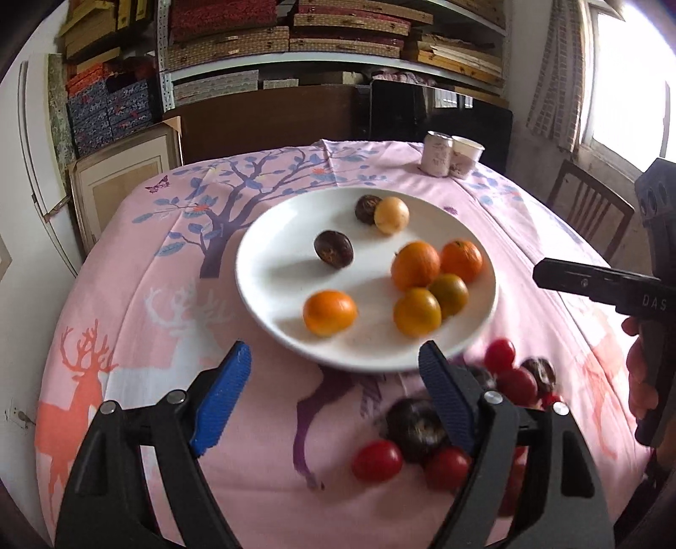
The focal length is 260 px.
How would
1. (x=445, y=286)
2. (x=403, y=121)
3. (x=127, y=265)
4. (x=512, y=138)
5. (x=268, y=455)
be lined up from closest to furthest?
(x=268, y=455), (x=445, y=286), (x=127, y=265), (x=403, y=121), (x=512, y=138)

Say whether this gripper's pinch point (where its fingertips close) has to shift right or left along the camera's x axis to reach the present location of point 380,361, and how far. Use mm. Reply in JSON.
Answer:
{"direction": "right", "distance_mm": 32}

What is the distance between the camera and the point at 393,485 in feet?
0.412

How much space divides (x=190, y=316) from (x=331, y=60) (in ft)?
4.003

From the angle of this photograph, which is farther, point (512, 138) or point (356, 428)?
point (512, 138)

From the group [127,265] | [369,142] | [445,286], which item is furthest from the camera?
[369,142]

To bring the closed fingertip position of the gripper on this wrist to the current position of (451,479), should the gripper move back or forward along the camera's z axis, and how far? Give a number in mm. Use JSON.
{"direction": "back", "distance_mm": 22}

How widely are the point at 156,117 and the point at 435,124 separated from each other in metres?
1.359

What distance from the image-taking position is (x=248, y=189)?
40.5 centimetres

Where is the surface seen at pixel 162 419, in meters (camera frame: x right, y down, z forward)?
(-0.051, 0.042, 0.056)

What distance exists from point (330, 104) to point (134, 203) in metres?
0.963

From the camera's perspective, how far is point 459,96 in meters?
0.986

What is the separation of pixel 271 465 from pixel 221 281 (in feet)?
0.611

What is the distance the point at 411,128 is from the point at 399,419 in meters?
1.267

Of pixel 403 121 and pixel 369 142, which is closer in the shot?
pixel 369 142

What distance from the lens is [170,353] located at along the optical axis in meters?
0.185

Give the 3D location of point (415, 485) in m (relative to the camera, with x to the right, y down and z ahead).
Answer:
(0.053, 0.137, 0.124)

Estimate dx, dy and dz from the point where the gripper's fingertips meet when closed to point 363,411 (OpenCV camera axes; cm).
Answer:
(2.1, 6.0, 3.6)

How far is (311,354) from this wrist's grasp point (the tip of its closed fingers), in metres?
0.039

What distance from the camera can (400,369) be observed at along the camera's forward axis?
0.516ft

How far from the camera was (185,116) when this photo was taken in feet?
2.754

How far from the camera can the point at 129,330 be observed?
0.633 ft

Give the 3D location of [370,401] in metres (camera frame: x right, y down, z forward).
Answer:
(0.026, 0.089, 0.171)

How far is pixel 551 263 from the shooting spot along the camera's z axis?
12.5 centimetres

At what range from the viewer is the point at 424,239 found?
11.89 inches

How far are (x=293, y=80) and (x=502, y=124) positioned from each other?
119.6 centimetres

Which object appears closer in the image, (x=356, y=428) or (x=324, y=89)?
(x=356, y=428)
